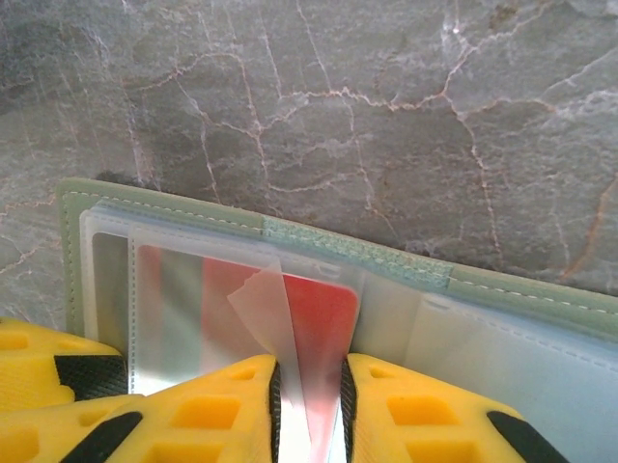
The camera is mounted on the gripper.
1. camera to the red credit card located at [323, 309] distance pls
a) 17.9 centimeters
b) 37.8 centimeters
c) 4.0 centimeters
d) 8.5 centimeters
d
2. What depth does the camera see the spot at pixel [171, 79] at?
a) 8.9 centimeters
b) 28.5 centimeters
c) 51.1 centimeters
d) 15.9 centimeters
a
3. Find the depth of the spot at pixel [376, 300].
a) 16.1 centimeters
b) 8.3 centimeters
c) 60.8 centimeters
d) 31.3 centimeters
b
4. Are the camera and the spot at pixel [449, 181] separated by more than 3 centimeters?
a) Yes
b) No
a
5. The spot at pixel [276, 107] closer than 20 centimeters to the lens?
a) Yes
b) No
a
